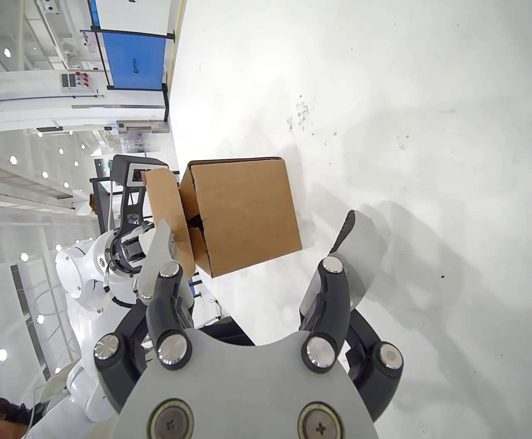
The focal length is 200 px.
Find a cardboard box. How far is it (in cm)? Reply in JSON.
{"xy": [239, 212], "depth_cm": 15.3}
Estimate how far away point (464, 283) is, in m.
0.076
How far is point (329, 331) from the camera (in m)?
0.063
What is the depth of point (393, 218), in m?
0.100
